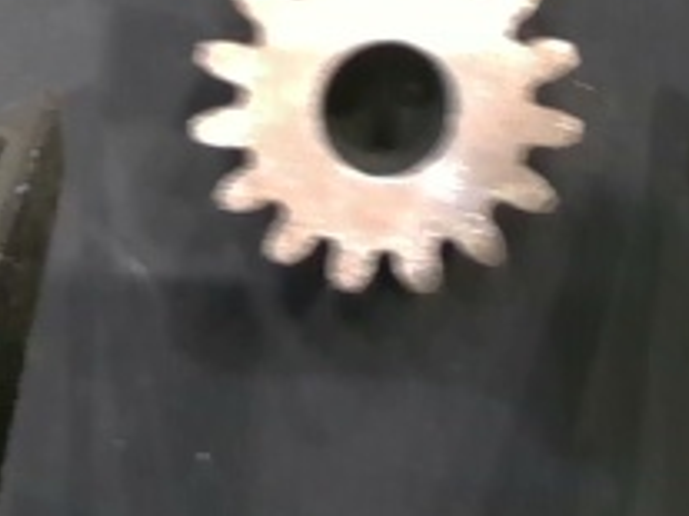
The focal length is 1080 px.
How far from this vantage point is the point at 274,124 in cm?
11.7

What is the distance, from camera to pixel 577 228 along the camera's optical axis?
14.7 cm

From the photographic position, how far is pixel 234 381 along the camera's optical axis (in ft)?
0.505

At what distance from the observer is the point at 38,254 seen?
0.112 m

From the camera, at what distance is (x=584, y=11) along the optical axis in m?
0.140

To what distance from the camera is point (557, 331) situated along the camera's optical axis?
15.1 cm

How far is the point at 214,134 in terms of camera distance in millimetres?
118

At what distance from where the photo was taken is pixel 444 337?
15.2 cm

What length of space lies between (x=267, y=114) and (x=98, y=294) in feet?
0.155

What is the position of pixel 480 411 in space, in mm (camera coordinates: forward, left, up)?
(154, -19, -21)

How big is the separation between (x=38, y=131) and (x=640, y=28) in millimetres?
77

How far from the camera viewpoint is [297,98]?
0.117 metres

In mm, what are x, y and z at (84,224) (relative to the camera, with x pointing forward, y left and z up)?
(148, 36, 5)

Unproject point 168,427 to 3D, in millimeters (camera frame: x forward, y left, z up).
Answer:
(156, 26, -24)
